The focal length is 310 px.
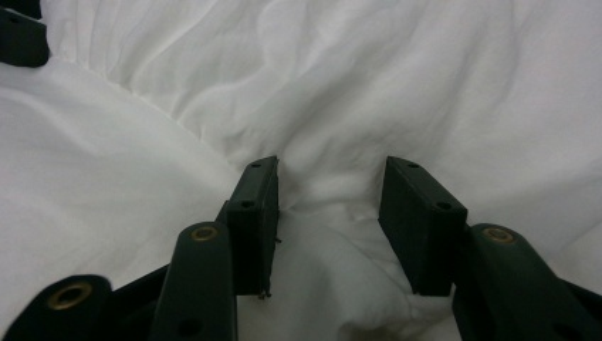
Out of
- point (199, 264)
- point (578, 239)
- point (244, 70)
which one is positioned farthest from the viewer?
point (244, 70)

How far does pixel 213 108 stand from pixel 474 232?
106 millimetres

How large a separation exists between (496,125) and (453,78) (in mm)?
21

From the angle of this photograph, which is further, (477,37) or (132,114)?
(132,114)

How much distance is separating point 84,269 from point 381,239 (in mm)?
100

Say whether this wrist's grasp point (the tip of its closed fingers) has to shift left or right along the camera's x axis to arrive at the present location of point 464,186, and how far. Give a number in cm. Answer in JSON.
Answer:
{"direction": "right", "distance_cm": 4.6}

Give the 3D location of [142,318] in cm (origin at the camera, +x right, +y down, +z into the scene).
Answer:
(-3.2, 3.0, 6.1)

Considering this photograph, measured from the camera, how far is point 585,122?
9.1cm

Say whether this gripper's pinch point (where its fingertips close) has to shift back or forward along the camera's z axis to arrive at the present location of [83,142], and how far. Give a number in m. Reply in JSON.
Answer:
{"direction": "forward", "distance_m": 0.039}

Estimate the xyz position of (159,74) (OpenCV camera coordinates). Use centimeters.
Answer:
(-6.9, -4.7, 15.1)

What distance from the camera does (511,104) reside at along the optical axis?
100 millimetres

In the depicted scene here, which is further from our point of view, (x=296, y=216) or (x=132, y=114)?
(x=132, y=114)

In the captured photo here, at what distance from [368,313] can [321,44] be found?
88 millimetres

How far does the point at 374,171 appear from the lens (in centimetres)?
10.8

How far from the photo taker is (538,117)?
0.316 feet

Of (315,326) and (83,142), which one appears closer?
(315,326)

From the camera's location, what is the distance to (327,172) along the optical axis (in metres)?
0.110

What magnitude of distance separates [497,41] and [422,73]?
1.05 inches

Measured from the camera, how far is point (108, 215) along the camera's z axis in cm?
11.5

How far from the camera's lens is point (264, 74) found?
119 millimetres

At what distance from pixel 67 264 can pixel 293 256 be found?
0.253 feet

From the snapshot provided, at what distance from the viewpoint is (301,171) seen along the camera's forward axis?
0.112 meters

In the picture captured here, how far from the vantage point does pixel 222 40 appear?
0.128 meters

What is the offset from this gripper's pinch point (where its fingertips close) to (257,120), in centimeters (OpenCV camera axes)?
(-2.5, -2.8, 0.4)

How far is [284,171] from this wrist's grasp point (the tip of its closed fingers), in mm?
17

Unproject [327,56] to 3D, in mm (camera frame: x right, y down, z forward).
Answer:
(10, -40, 106)

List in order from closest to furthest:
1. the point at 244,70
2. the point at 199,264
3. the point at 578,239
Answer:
the point at 199,264 < the point at 578,239 < the point at 244,70
